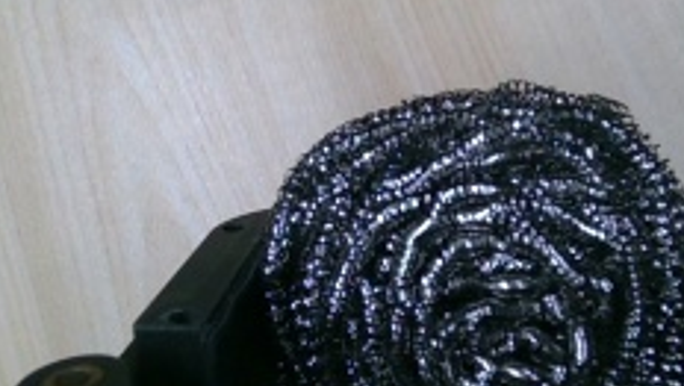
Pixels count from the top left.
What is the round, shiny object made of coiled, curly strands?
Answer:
It is a metal scouring pad.
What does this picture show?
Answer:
A shiny metal scourer is seen close up beside black gripper parts, above a pale wood-grain surface.
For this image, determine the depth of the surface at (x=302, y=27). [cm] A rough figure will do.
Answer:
approx. 16 cm
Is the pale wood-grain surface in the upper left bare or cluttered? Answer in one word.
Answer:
Bare
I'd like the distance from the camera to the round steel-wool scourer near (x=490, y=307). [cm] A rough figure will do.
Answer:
approx. 6 cm
